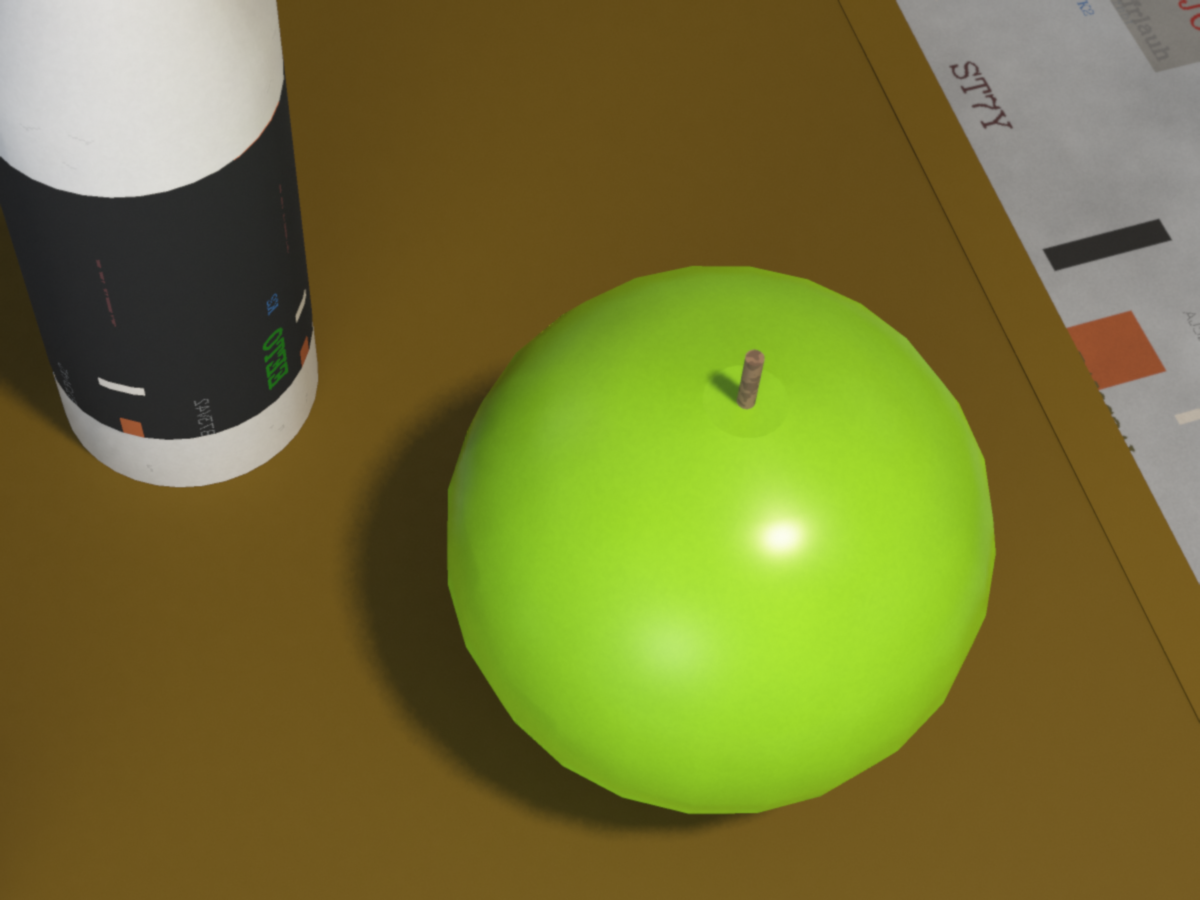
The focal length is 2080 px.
the surface at (893, 841) depth value (millimeters) = 320
the surface at (863, 498) vs the surface at (1143, 84) closest = surface at (863, 498)
farther object (the surface at (306, 160) | the surface at (277, 278)) = surface at (306, 160)
